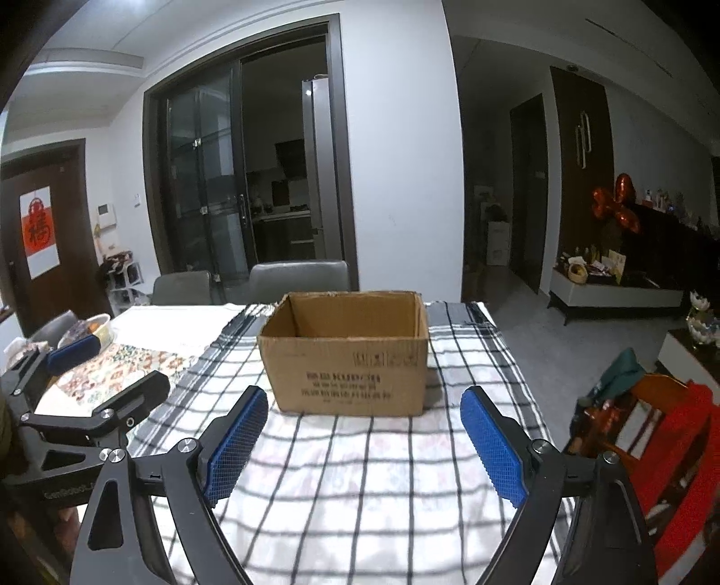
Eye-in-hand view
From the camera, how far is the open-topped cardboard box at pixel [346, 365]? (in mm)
364mm.
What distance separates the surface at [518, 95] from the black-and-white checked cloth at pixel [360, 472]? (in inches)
143.3in.
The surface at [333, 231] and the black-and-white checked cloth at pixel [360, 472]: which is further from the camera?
The surface at [333, 231].
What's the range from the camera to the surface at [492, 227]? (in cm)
314.1cm.
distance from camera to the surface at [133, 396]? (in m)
0.098m.
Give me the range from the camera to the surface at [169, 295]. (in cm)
93.9cm.
